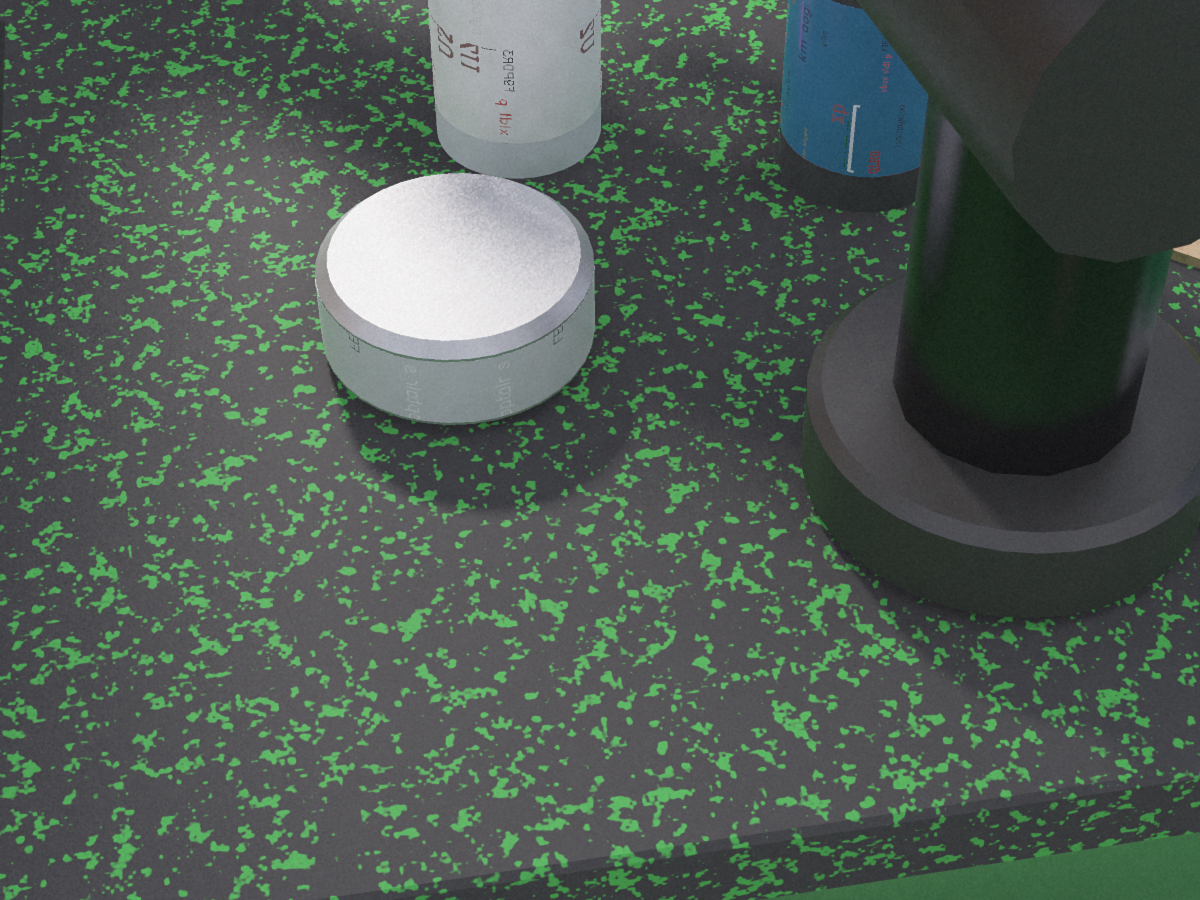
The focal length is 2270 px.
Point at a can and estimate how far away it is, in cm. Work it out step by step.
Pixel: (456, 298)
Endpoints: (317, 299), (594, 299)
Apparent span = 594 - 317 = 277 px
True span ≈ 8.3 cm
Distance = focal length * true span / apparent span = 2270 * 8.3 / 277 = 68.0 cm
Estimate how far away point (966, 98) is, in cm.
52.6
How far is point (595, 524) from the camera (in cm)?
66.0
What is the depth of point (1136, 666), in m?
0.622
